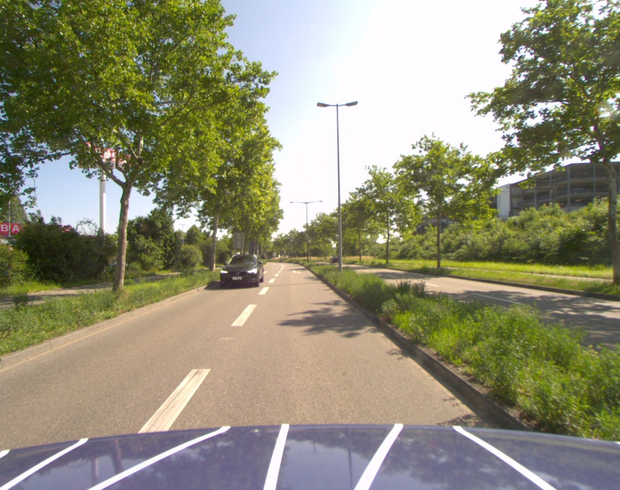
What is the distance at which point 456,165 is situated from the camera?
2684cm

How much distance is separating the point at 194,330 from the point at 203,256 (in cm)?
4328

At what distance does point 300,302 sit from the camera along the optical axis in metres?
11.4

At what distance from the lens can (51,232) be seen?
17929mm

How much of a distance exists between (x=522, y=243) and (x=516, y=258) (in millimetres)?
1596

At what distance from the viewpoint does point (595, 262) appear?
26431 mm

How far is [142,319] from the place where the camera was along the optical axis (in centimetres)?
881

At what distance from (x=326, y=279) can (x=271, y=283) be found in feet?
11.2

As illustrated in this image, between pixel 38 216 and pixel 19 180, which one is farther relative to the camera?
pixel 38 216

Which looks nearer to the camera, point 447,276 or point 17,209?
point 17,209

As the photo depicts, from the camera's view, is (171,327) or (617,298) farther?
(617,298)

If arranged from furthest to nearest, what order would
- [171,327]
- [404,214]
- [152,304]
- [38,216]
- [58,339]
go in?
[404,214]
[38,216]
[152,304]
[171,327]
[58,339]

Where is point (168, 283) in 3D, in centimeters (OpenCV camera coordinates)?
(-724, 194, 1640)

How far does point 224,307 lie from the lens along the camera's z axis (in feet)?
35.4

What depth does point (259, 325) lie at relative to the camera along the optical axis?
7971 mm

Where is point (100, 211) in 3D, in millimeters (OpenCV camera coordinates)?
(-36369, -5672, 55564)

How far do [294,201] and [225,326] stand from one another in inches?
1852

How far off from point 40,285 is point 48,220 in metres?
3.84

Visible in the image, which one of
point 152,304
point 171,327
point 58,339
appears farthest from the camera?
point 152,304

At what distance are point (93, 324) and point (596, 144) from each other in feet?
56.6

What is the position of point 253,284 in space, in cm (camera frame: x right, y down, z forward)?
(-283, 194, 1607)

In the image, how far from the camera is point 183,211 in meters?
28.9

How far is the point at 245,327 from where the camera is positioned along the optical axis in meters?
7.71
